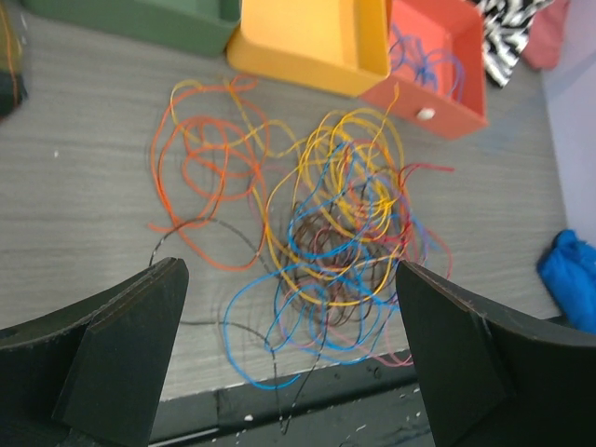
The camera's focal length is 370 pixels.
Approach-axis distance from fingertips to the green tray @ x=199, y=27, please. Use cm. About 27.9cm
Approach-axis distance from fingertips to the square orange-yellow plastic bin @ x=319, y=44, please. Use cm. About 38.6cm
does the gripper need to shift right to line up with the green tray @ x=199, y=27 No
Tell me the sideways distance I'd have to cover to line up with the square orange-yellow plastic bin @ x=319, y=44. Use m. Right: 0.033m
